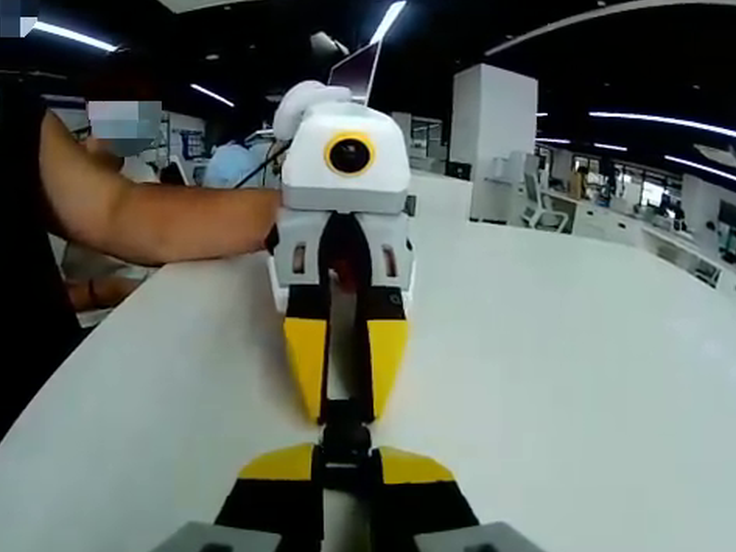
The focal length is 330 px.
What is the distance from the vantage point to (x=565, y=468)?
0.112m

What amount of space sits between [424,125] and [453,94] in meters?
0.865

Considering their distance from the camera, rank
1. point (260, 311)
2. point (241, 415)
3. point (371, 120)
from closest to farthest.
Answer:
point (241, 415)
point (371, 120)
point (260, 311)

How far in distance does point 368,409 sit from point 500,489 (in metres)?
0.071

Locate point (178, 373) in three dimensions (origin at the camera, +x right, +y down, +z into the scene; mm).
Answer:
(-110, 55, 162)

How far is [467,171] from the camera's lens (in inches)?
182.76

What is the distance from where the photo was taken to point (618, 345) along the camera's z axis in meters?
0.216

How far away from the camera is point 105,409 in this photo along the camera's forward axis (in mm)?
123

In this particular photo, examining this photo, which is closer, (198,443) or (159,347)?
(198,443)

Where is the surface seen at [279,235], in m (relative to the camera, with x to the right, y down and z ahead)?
(-0.052, -0.025, 0.189)

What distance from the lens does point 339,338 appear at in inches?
8.42

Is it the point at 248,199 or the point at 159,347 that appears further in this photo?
the point at 248,199

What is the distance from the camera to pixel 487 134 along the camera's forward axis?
430.7 cm

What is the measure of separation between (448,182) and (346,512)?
2.151 m

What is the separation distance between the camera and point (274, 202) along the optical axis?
0.324 metres

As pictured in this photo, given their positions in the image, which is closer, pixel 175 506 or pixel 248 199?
pixel 175 506

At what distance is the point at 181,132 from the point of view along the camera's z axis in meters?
5.180

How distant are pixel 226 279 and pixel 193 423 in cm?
19.4

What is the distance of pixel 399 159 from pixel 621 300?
1.114 ft

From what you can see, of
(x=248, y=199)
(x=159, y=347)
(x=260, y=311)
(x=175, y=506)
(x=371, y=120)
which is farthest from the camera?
(x=248, y=199)

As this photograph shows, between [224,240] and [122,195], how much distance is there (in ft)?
0.465

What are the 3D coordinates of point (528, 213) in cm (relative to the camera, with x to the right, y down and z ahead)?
(176.5, -71.7, 328.7)

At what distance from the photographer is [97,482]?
82 mm
